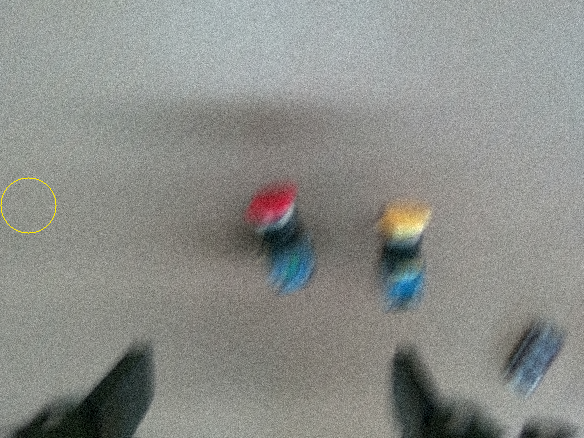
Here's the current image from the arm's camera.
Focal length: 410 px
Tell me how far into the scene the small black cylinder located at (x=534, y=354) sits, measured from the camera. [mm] Roughly 392 millimeters
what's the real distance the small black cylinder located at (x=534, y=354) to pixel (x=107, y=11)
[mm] Roughly 474 millimeters
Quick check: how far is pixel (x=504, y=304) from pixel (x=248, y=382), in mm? Roughly 265 millimeters
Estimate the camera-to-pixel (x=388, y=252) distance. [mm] Roughly 347 millimeters
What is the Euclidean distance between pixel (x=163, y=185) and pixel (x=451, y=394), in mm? Roughly 362 millimeters
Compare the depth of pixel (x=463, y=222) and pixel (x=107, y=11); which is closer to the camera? Pixel (x=107, y=11)
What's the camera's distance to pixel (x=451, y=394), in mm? Roughly 433 millimeters
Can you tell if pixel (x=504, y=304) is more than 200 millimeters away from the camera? Yep
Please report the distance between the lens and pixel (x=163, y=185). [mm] Roughly 336 millimeters
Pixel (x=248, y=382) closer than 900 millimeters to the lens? Yep
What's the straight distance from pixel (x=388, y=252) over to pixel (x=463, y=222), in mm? Roughly 78 millimeters
